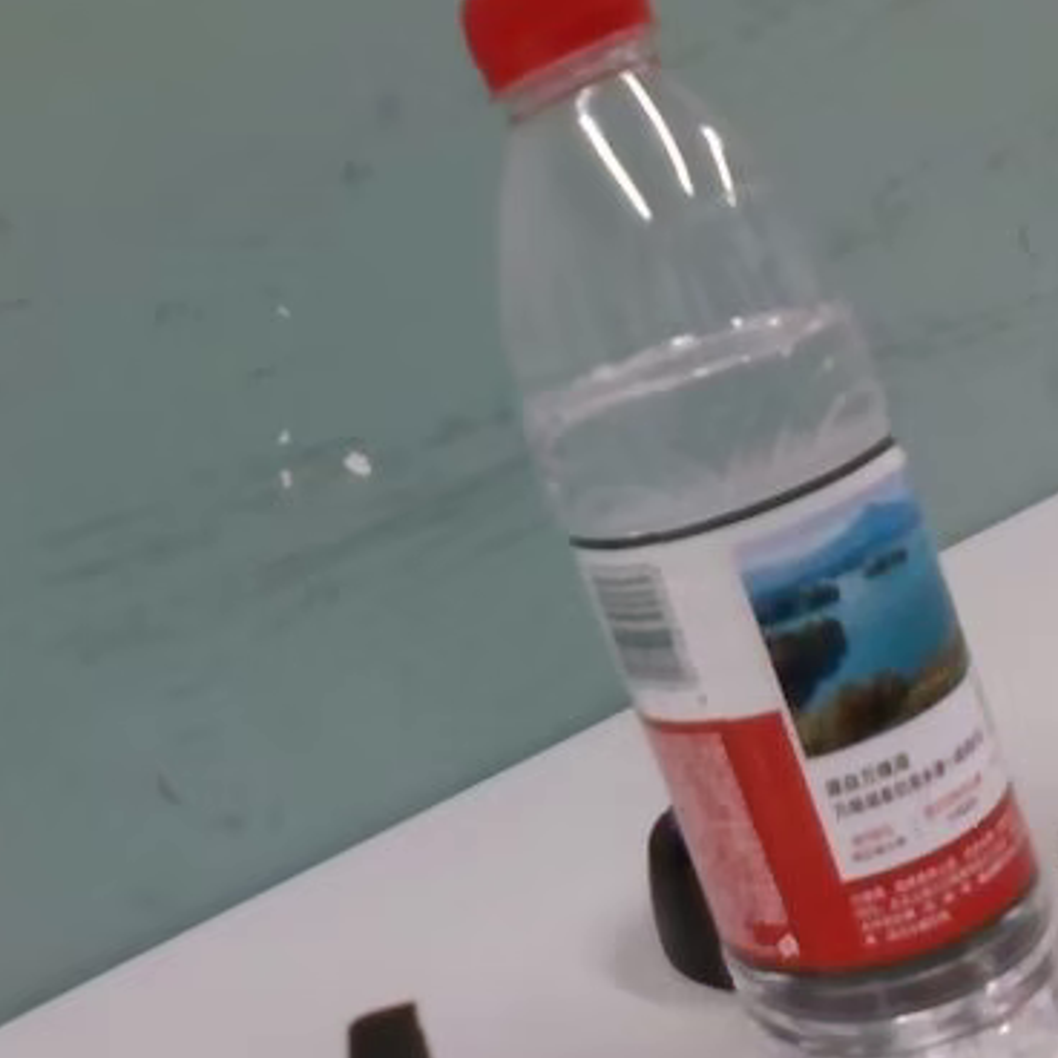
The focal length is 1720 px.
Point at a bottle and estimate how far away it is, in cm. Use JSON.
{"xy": [705, 418], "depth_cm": 29.9}
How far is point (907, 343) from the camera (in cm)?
68.0
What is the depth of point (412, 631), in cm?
61.5
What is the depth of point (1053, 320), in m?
0.70
